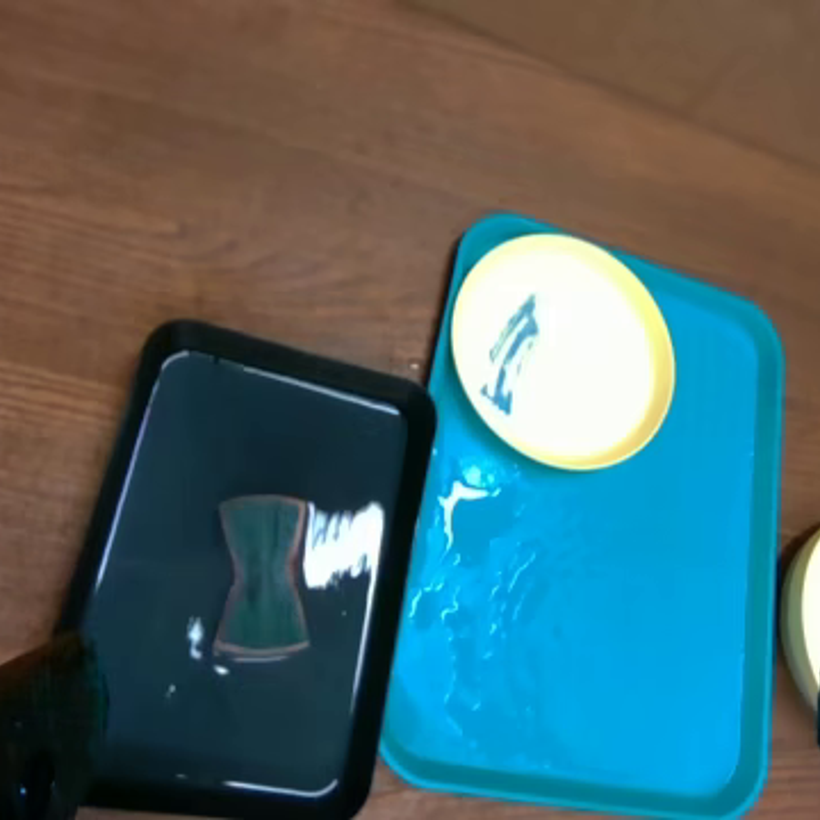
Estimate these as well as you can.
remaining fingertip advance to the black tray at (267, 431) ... 36 centimeters
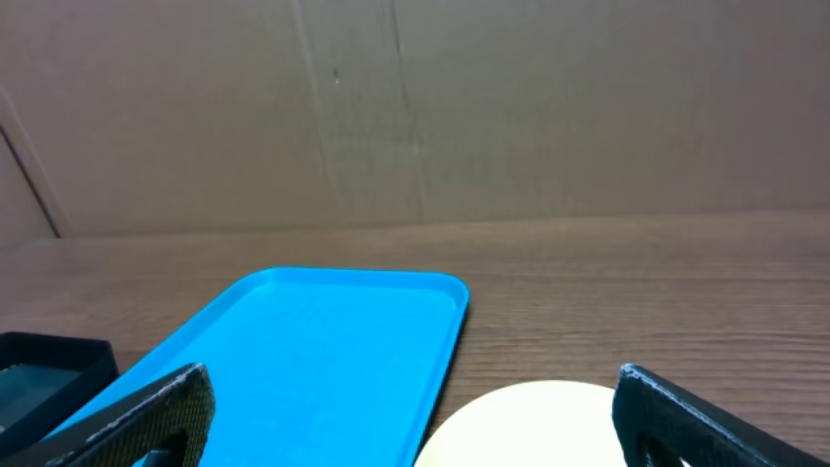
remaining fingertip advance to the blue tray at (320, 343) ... 26 centimeters
